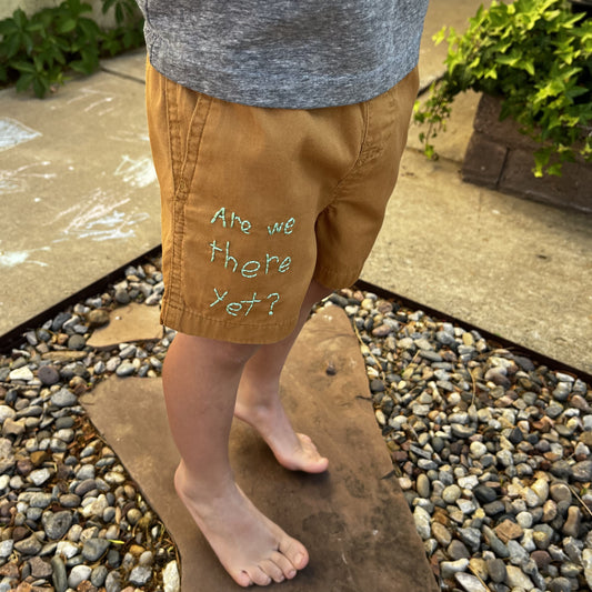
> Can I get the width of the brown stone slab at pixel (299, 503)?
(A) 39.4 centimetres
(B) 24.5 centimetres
(A) 39.4 centimetres
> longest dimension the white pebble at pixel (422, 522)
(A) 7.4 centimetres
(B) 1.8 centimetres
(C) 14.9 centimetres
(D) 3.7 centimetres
(D) 3.7 centimetres
